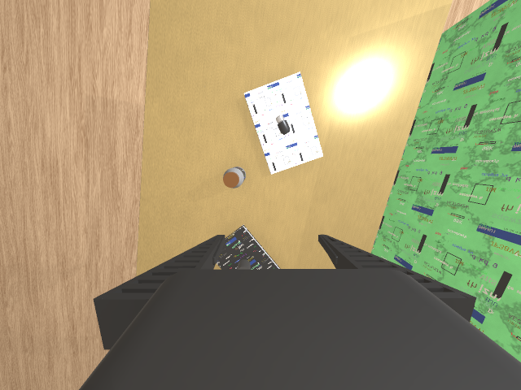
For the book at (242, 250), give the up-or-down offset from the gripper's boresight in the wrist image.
Shift 17.3 centimetres down to line up.
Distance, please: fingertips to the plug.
roughly 30.2 centimetres
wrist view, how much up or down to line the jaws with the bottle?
Nudge it 2.7 centimetres up.
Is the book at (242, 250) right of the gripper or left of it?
My answer: left.
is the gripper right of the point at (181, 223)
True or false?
True
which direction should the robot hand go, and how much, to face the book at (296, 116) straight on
7.3 centimetres to the right and 15.4 centimetres up should do it.
